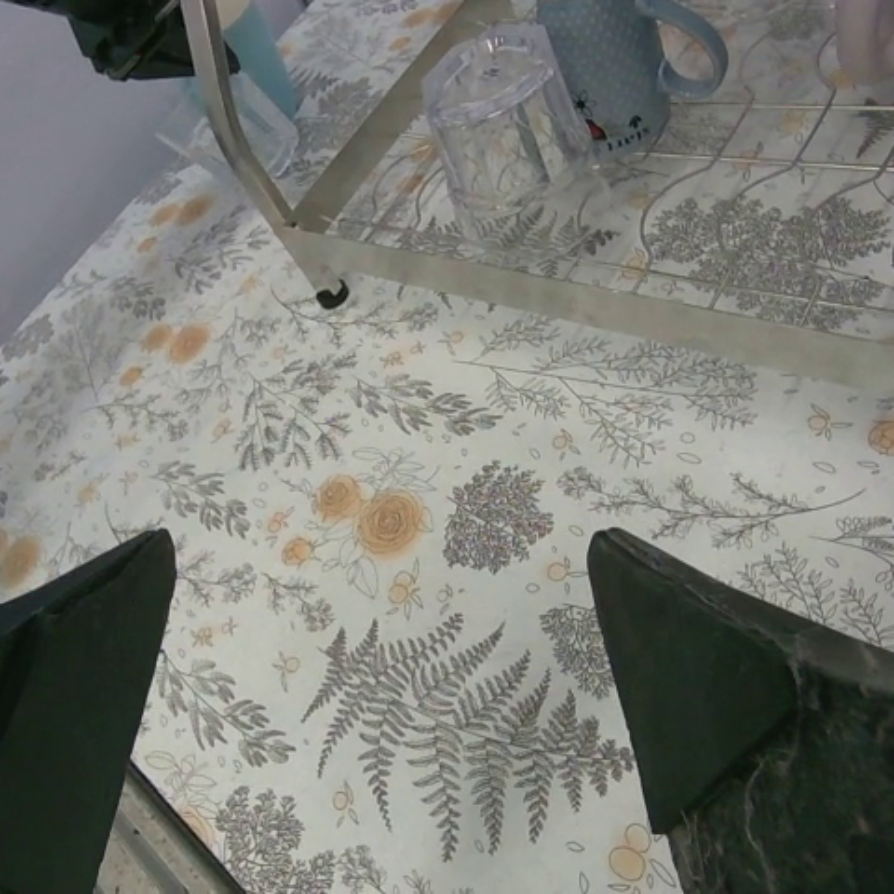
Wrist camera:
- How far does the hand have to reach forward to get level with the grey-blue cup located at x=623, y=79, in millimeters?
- 307 millimeters.
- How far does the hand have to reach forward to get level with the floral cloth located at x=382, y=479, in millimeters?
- 175 millimeters.
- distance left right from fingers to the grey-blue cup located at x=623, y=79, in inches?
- Right: 4.8 inches.
